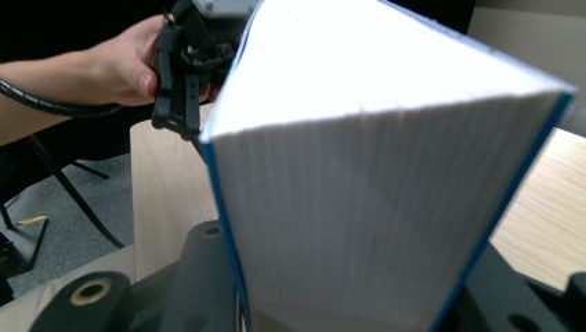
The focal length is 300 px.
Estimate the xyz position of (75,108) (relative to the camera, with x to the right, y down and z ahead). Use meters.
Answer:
(-0.212, -0.056, 0.291)

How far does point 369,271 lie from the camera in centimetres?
5.9

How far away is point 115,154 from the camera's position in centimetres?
156.4

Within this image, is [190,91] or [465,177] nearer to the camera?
[465,177]

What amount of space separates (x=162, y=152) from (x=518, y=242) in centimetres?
50.5

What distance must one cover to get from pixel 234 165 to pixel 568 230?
1.267ft

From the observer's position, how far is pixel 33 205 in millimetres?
1634

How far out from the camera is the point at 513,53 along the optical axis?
1.481 metres

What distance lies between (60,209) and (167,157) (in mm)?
1512

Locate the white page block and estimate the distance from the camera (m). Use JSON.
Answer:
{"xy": [366, 172], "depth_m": 0.047}

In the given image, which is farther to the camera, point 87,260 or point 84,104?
point 87,260

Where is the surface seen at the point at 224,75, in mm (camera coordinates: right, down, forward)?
(-59, -79, 263)

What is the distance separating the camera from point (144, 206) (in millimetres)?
399

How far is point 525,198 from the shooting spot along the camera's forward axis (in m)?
0.339

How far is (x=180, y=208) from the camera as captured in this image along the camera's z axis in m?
0.388

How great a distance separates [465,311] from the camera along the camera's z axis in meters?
0.060

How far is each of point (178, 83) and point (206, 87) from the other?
0.026 meters
